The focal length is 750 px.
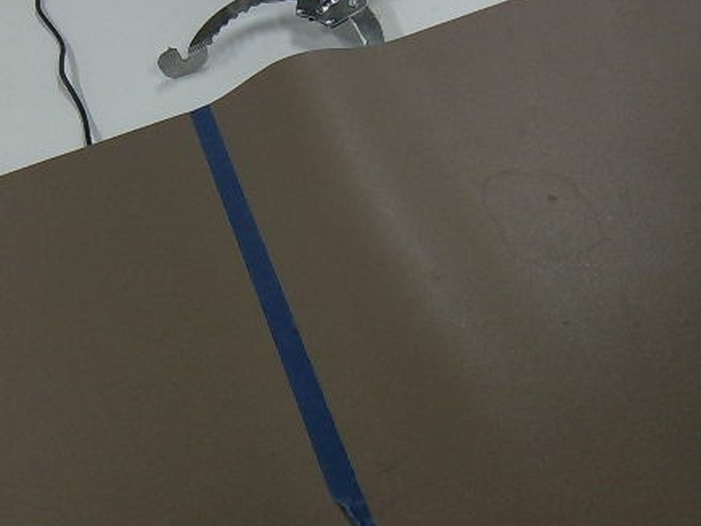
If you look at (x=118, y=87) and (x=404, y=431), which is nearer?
(x=404, y=431)

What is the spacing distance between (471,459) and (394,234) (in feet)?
0.32

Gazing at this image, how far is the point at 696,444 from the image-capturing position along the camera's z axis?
0.25m

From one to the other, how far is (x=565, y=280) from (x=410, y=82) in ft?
0.40

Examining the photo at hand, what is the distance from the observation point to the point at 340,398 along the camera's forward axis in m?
0.27

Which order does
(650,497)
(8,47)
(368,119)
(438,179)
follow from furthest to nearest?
(8,47) → (368,119) → (438,179) → (650,497)

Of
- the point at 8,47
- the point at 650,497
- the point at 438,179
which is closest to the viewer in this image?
the point at 650,497

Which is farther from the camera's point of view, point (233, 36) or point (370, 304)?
point (233, 36)

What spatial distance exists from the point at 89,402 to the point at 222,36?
336mm

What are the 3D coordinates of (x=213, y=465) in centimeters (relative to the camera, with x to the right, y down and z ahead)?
(-4.8, 7.1, 26.1)

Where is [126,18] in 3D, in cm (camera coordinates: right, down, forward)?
(-16.9, -18.4, 56.1)

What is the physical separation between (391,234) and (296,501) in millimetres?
112

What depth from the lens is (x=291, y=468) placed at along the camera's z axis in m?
0.26

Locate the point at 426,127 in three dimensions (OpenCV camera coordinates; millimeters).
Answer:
(34, -60, 334)

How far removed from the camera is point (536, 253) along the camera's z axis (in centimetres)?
29.4

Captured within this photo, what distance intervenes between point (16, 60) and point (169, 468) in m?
0.40

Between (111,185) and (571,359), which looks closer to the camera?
(571,359)

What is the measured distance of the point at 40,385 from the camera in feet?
0.94

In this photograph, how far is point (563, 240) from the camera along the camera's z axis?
0.971ft

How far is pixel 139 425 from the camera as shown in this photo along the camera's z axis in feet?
0.89

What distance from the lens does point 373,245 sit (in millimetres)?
302

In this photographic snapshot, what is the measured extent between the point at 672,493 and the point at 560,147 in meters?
0.15

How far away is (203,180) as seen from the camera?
1.085 feet
